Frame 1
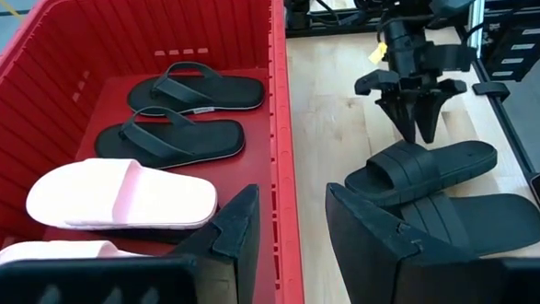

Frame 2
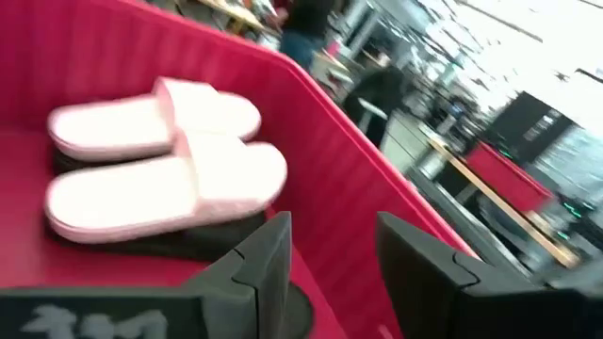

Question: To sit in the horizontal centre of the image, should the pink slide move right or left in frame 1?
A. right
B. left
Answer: A. right

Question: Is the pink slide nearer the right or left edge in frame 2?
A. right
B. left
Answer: B. left

